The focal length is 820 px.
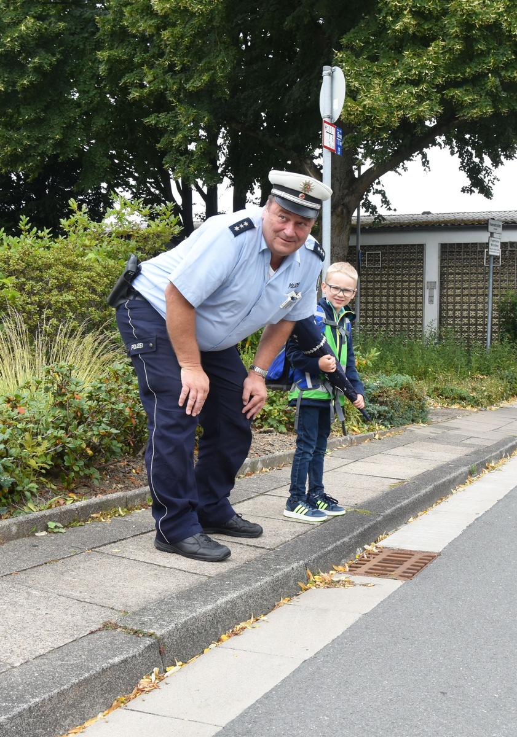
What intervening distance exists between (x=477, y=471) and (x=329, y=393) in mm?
3306

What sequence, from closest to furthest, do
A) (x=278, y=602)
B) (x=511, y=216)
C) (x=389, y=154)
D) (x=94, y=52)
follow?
(x=278, y=602) < (x=389, y=154) < (x=94, y=52) < (x=511, y=216)

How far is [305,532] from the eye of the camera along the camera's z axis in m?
4.86

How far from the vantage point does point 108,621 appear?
127 inches

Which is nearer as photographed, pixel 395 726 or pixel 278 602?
pixel 395 726

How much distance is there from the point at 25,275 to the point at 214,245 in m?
4.98

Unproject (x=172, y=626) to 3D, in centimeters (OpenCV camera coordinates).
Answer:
(-34, 101, 321)

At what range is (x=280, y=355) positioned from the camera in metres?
5.11

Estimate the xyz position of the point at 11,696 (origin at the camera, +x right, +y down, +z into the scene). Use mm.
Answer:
(-765, 1017, 2551)

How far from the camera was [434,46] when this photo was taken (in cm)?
1499

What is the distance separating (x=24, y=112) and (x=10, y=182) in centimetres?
606

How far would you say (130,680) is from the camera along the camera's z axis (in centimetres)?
298

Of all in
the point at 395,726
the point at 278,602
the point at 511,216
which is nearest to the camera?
the point at 395,726

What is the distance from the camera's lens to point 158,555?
4.24m

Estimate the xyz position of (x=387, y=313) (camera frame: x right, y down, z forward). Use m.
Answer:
(3.58, -1.53, 22.86)

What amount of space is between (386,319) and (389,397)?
12.8m

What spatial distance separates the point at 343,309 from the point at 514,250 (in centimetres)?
1702

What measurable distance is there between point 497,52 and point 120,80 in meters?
9.04

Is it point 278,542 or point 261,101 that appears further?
point 261,101

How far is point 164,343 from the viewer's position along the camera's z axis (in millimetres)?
4090

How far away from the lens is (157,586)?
12.2 feet

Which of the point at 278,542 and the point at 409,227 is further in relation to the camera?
the point at 409,227

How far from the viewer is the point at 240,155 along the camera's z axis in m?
23.0
